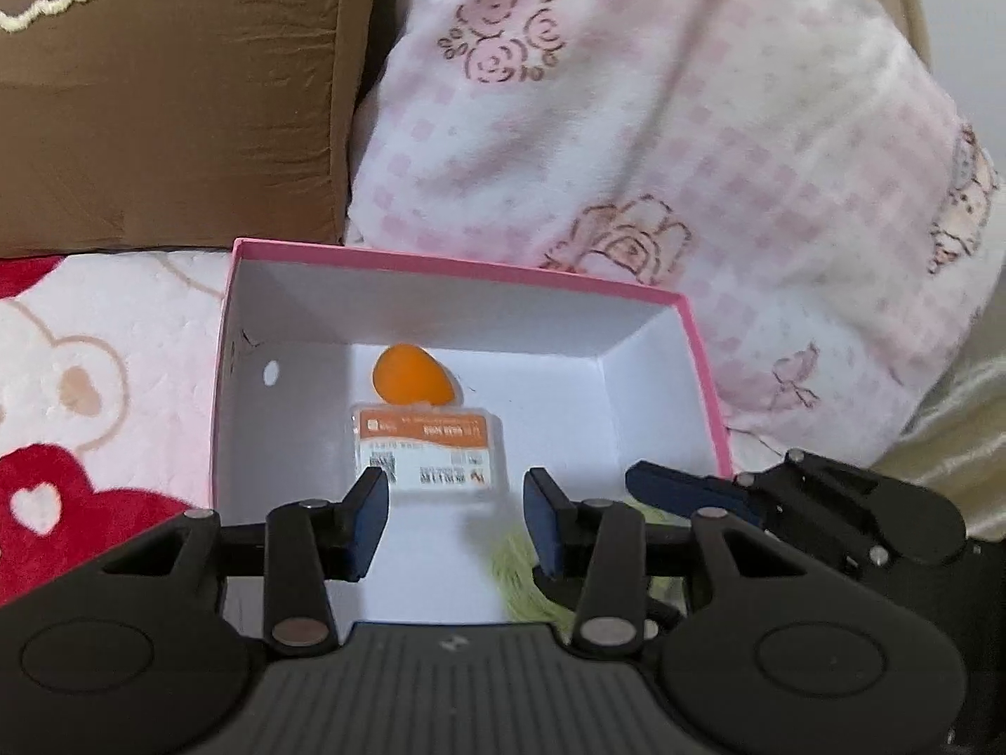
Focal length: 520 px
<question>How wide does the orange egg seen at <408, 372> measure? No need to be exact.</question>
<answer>~5 cm</answer>
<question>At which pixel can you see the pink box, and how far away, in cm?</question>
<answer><458, 267>, 28 cm</answer>
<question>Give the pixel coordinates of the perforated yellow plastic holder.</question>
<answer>can't see any perforated yellow plastic holder</answer>
